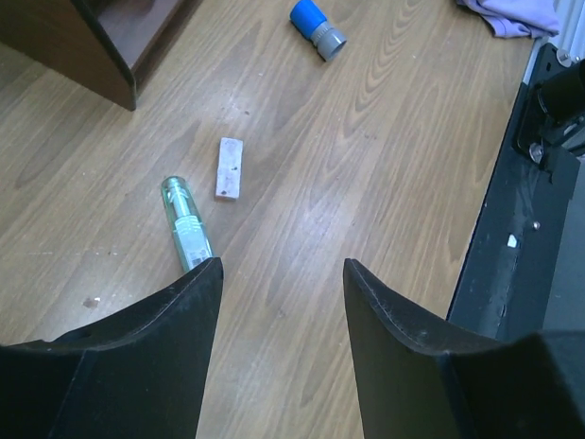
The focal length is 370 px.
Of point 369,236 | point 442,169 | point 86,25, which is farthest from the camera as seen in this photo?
point 442,169

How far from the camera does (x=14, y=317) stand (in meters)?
0.265

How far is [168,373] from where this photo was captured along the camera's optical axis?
0.296 ft

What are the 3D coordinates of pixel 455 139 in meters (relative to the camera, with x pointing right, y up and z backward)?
(0.196, 0.096, -0.441)

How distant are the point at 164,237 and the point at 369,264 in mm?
194

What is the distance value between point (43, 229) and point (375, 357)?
28.8cm

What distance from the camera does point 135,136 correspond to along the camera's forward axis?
0.319 meters

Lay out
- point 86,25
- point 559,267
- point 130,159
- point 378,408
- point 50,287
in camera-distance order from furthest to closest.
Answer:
point 559,267
point 130,159
point 50,287
point 86,25
point 378,408

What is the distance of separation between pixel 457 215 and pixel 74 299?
1.267 feet

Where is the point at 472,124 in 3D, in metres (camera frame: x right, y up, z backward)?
(0.224, 0.118, -0.456)

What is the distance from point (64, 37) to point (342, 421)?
14.69 inches

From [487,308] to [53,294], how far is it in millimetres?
418

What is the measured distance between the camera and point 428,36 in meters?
0.462

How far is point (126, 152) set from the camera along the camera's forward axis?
1.027ft

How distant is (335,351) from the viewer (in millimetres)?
338

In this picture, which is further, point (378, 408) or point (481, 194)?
point (481, 194)

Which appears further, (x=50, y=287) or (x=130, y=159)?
(x=130, y=159)

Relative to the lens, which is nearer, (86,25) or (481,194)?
(86,25)

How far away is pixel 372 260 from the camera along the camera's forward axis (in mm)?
371

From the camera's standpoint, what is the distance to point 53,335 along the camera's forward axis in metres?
0.270

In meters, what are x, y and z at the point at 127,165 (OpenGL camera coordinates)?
(-0.139, 0.046, -0.311)

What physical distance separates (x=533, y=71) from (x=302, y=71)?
1.178 ft

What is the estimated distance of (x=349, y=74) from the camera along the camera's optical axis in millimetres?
408
